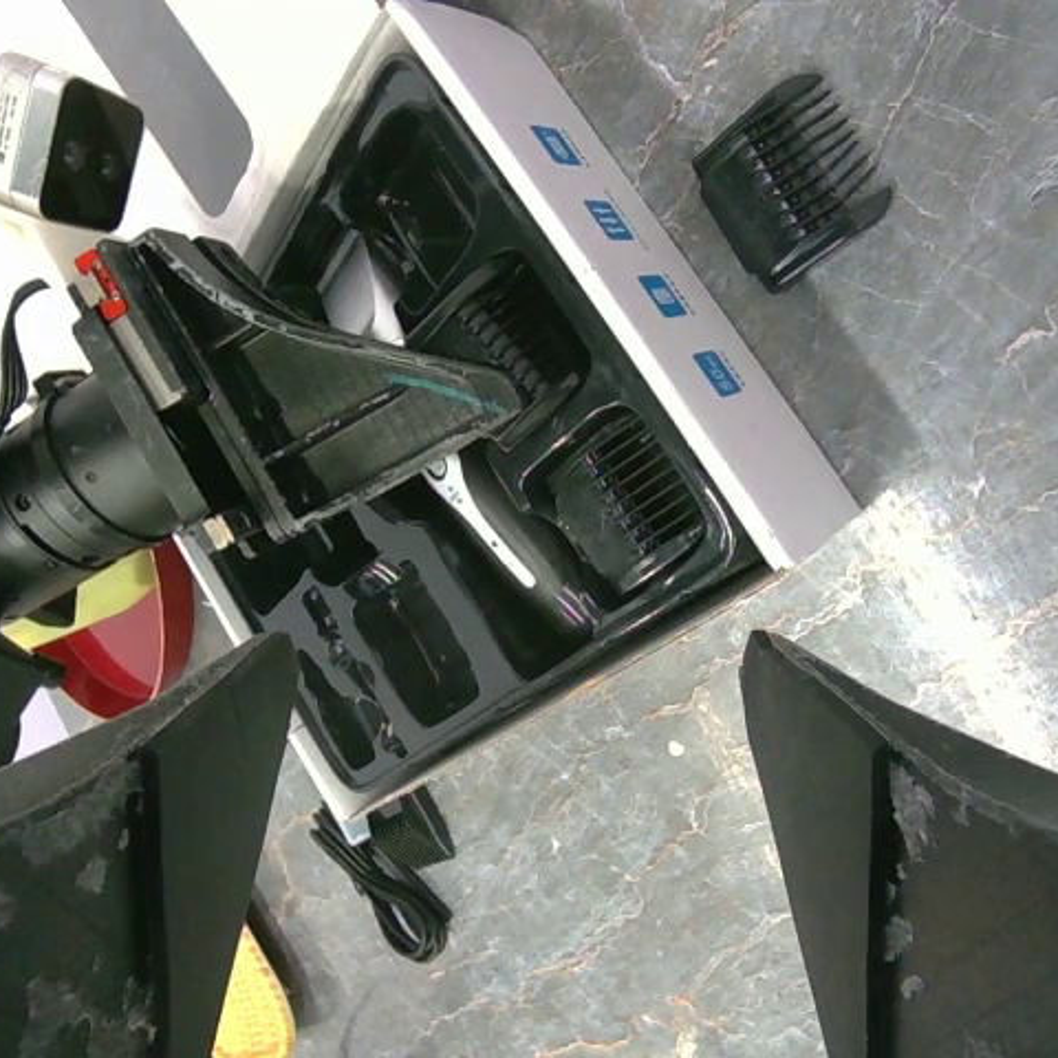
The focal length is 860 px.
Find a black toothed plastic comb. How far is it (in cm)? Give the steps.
Position in the image: (785, 175)
Edge pixels: (744, 115), (834, 251)
Size in the image = √((834 - 744)² + (251 - 115)²) = 163 px
Real size ≈ 4.9 cm
Distance = focal length × real size / size in the image = 860 × 4.9 / 163 = 25.9 cm
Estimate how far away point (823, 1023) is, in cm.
11.1
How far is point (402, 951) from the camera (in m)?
0.485
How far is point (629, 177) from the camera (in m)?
0.290
